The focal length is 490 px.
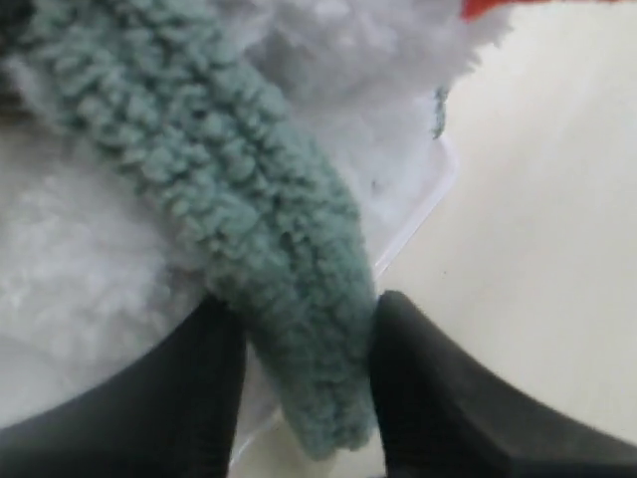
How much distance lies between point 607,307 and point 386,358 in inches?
7.71

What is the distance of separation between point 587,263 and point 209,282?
0.754ft

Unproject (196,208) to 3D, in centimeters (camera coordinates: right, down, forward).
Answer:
(-2.3, -0.1, 9.2)

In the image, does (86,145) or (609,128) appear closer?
(86,145)

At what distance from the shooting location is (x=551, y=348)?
0.735ft

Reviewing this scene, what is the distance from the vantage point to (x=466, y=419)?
6.4cm

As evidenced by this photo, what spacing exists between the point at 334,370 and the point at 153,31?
0.081 m

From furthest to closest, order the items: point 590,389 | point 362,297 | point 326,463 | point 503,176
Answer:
point 503,176, point 590,389, point 326,463, point 362,297

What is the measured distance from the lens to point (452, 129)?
0.283m

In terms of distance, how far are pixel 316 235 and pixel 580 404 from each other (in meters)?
0.177

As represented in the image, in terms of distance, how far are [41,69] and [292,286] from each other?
2.37 inches

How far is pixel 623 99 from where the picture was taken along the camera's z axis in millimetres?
370

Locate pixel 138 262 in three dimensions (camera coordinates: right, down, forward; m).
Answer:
(-0.036, 0.009, 0.100)

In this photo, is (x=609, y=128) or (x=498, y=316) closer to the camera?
(x=498, y=316)

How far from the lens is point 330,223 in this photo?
10.3 centimetres

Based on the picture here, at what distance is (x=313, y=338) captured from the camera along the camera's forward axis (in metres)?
0.111

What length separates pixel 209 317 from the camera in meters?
0.098

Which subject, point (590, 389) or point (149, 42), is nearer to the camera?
point (149, 42)

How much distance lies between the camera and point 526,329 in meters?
0.225

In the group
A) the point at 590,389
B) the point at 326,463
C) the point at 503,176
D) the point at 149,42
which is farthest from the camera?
the point at 503,176

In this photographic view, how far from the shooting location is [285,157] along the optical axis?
9.6cm

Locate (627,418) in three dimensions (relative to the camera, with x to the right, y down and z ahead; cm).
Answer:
(13.7, 8.9, 21.7)

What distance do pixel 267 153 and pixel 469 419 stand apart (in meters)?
0.057
